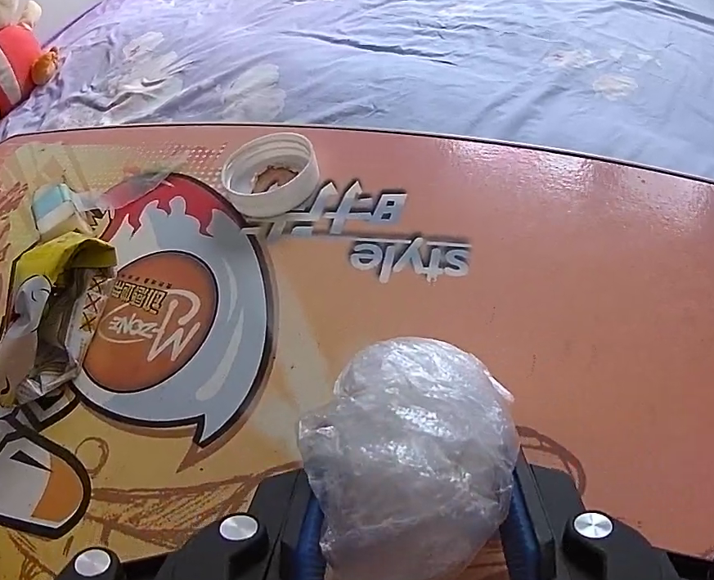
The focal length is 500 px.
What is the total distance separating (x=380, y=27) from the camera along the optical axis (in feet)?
2.532

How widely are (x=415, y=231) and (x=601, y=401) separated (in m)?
0.085

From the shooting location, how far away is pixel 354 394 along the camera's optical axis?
0.325ft

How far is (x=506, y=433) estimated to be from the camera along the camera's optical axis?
0.282ft

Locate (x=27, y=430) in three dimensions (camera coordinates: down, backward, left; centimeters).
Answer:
(5.1, -15.7, 12.8)

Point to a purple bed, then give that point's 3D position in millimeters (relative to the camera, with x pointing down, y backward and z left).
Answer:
(585, 36), at (-415, -675, -354)

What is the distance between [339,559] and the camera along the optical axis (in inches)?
3.25

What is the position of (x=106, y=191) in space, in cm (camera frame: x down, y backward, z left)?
(-5.0, -23.1, 12.9)

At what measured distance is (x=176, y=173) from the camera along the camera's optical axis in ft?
0.741

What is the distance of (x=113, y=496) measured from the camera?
136mm

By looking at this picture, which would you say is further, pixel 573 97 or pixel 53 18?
pixel 53 18

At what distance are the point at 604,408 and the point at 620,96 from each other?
620 mm

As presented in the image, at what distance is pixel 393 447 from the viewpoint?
0.086 m

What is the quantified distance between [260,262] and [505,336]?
90mm

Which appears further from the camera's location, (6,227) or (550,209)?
(6,227)

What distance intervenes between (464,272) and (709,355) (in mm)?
83

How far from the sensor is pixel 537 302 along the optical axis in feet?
0.484

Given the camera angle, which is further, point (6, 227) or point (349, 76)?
point (349, 76)
